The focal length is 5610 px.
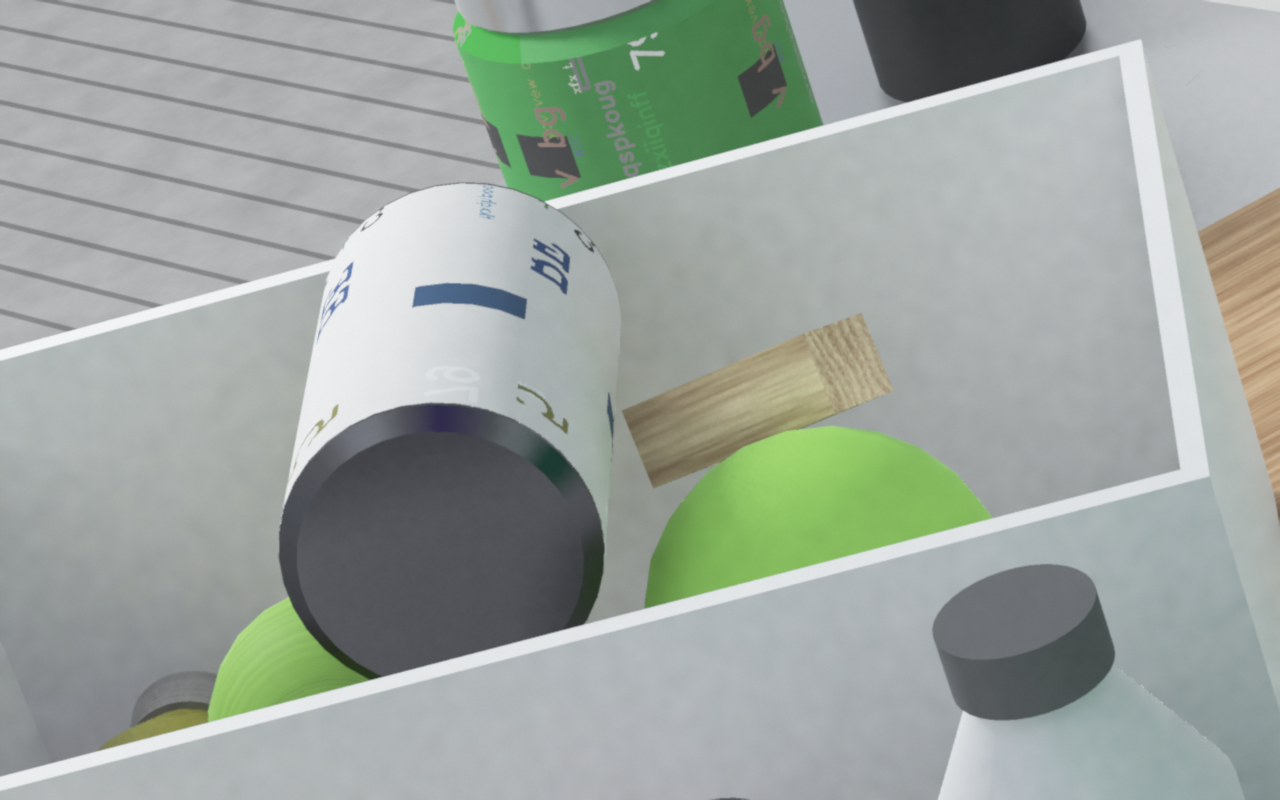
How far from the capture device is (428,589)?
1.132 m

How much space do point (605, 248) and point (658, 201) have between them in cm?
1.7

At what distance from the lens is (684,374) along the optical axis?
1.278m

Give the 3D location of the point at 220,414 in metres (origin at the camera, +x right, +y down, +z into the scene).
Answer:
(-0.096, 0.003, 1.285)

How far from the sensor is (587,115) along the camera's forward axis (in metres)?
1.396

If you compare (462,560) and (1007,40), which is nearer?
(462,560)

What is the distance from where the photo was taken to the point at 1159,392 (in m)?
1.279

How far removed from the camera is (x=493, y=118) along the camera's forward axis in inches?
55.83

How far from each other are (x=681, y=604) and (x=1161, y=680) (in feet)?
0.310

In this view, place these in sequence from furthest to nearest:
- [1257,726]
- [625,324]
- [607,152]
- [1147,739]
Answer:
1. [607,152]
2. [625,324]
3. [1257,726]
4. [1147,739]

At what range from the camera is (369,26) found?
13.674 ft

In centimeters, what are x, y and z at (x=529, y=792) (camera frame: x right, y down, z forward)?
(-2.2, 7.7, 110.2)

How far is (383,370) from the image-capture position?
3.736 ft

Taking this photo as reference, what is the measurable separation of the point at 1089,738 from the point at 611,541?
32.6 centimetres

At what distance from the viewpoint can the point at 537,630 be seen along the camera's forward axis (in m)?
1.135

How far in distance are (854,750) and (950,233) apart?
7.76 inches

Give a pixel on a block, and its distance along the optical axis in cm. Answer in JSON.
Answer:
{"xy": [757, 399], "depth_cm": 117.5}

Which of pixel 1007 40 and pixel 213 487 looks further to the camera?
pixel 1007 40
